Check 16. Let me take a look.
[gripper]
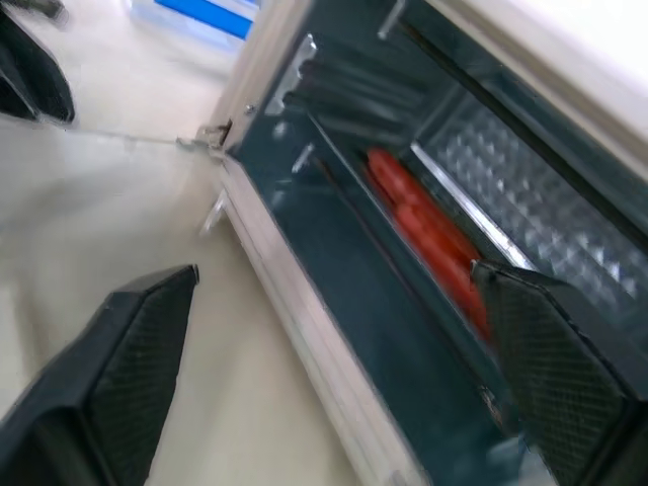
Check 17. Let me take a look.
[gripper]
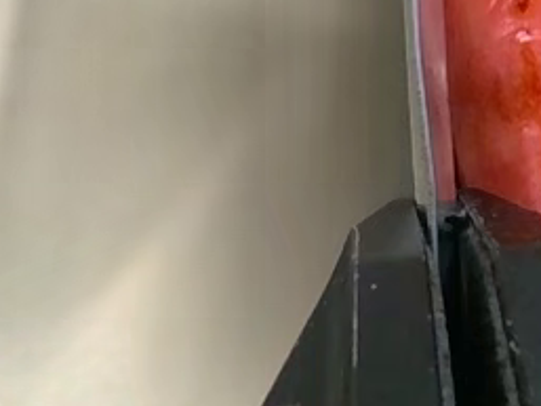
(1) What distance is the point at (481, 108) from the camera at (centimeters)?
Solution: 9.7
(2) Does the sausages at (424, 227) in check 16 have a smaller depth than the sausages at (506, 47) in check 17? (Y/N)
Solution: N
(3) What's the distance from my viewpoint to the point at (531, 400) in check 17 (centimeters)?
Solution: 6.1
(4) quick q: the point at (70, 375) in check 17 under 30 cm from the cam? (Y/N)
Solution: Y
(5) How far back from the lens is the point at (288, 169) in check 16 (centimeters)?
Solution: 30.3
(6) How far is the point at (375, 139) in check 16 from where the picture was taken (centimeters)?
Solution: 32.6
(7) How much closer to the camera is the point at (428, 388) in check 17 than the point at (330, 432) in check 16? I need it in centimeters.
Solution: 16.3
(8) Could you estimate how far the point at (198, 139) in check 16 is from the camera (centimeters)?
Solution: 26.7
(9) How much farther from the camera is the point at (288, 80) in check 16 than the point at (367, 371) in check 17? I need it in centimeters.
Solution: 18.2
